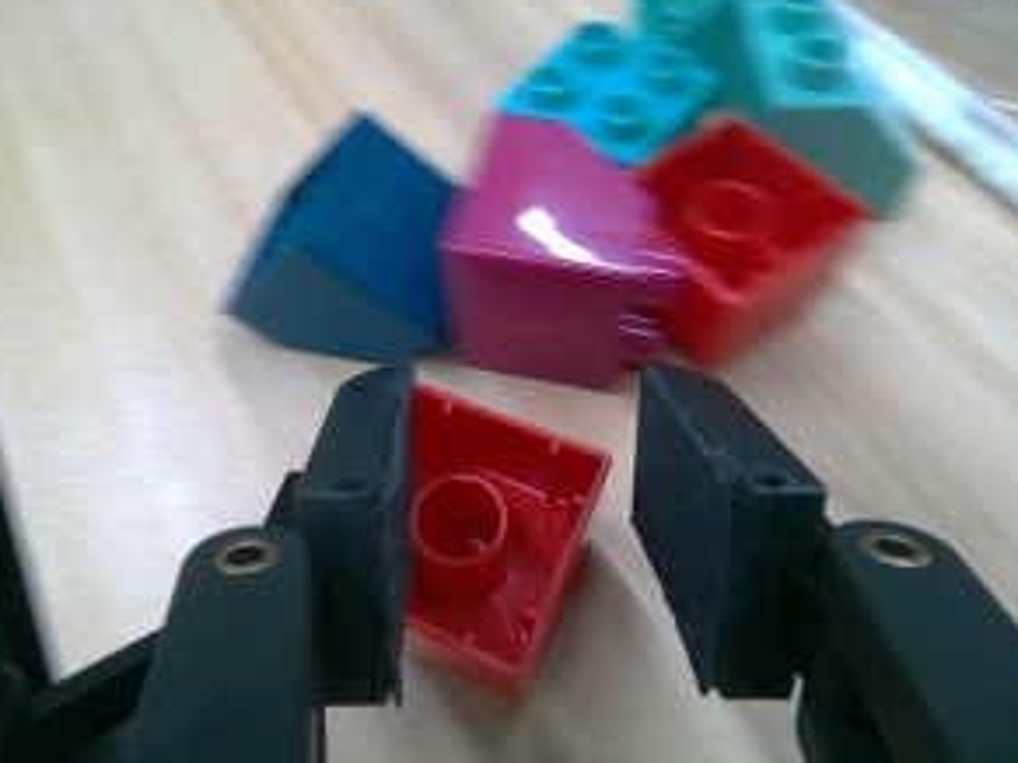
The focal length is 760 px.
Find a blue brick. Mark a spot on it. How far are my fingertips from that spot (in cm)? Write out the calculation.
Where the fingertips would meet: pixel (524, 416), depth ≈ 11.2 cm
Blue brick: pixel (337, 281), depth ≈ 12.0 cm
Ahead = object depth - fingertip depth = 12.0 - 11.2 = 0.8 cm
Right of the fingertips ≈ -2.9 cm
Down from the fingertips ≈ -2.1 cm
Distance = √(ahead² + right² + down²) = √(0.8² + (-2.9)² + (-2.1)²) = 3.7 cm
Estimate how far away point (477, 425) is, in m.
0.10
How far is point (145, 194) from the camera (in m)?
0.17
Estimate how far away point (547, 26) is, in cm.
19.2
